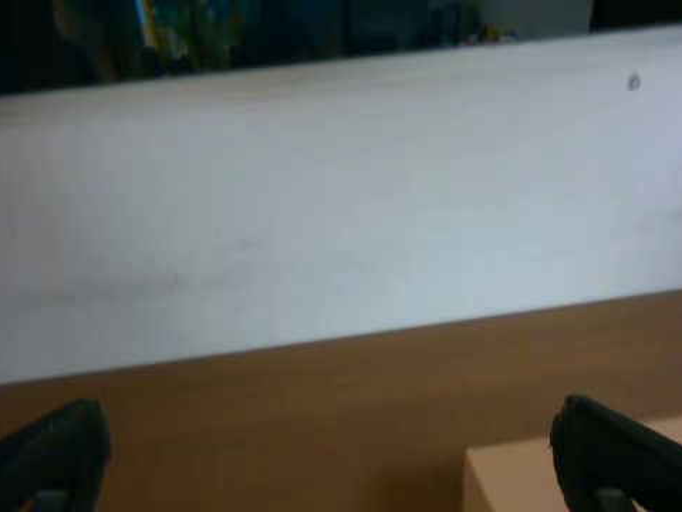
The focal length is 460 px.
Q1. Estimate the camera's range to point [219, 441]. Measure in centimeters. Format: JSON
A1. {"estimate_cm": 54}

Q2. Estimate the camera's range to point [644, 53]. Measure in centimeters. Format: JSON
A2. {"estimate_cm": 58}

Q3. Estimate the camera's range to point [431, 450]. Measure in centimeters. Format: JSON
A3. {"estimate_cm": 50}

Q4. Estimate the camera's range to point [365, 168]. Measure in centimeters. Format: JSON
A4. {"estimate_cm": 60}

